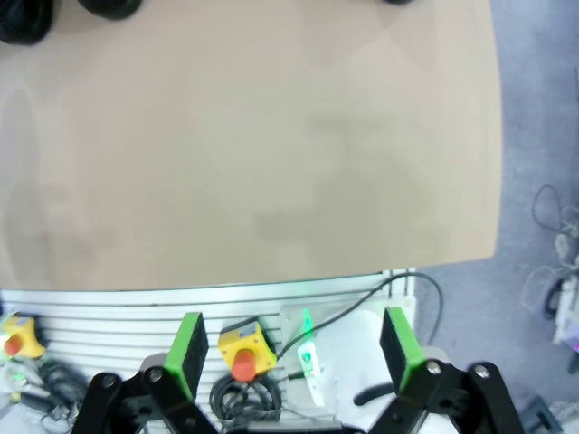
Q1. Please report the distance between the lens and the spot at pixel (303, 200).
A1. Approx. 36.2 cm

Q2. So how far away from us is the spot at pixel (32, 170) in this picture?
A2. Approx. 32.8 cm

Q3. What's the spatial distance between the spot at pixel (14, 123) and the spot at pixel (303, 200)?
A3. Approx. 39.7 cm

